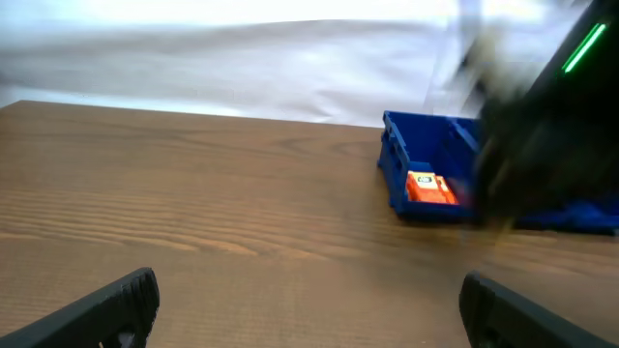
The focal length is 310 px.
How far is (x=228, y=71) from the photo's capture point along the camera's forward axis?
57.8cm

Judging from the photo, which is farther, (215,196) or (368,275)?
(215,196)

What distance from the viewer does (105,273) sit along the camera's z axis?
29.1 cm

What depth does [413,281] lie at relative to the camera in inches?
12.05

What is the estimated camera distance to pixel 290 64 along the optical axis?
561mm

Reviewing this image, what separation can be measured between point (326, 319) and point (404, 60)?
450mm

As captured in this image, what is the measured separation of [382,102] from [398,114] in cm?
12.6

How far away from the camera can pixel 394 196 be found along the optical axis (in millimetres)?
390

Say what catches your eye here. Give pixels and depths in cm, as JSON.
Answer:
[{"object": "tray", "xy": [406, 165], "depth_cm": 35.7}, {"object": "orange candy", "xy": [430, 187], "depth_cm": 39.3}]

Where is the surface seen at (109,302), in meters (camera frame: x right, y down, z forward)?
(-0.049, 0.032, 0.079)

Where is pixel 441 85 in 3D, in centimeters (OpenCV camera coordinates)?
(24.9, -16.0, 55.9)

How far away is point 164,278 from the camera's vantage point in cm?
29.1

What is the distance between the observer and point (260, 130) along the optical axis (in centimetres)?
57.0

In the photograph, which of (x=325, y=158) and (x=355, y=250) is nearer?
(x=355, y=250)

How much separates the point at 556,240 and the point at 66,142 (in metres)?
0.697

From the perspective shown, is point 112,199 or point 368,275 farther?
point 112,199

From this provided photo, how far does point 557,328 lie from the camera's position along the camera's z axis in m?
0.062

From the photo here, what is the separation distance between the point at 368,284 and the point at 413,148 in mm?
268
